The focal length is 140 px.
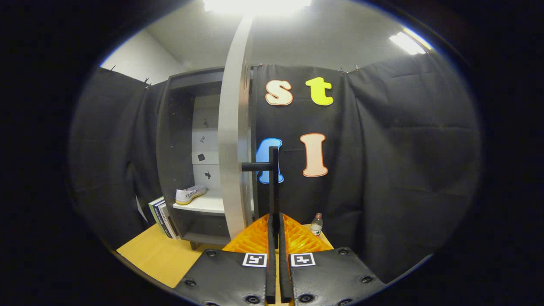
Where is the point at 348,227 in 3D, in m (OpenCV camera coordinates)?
(0.559, 0.623, 0.792)

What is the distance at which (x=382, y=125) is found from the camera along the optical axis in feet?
2.184

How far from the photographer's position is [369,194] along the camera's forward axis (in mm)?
704

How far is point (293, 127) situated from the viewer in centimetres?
88.7

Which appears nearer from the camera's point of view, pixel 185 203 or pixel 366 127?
pixel 185 203

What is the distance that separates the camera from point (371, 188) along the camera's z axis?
2.301 feet

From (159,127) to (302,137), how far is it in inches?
30.87

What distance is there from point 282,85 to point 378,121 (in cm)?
69.2

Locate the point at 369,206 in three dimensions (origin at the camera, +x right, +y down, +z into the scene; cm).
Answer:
(61.7, 38.6, 68.4)

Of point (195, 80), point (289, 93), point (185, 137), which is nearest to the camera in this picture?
point (195, 80)

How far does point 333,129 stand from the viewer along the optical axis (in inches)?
34.16

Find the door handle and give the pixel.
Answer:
[273, 180]

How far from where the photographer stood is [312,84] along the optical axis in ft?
2.887

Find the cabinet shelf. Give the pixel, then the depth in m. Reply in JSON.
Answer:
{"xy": [203, 205], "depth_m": 0.477}

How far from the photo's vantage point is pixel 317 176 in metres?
0.879

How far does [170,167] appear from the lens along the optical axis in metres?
0.468

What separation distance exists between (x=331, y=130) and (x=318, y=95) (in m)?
0.299

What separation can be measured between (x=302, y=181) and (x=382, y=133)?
25.04 inches

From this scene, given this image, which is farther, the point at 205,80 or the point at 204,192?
the point at 204,192
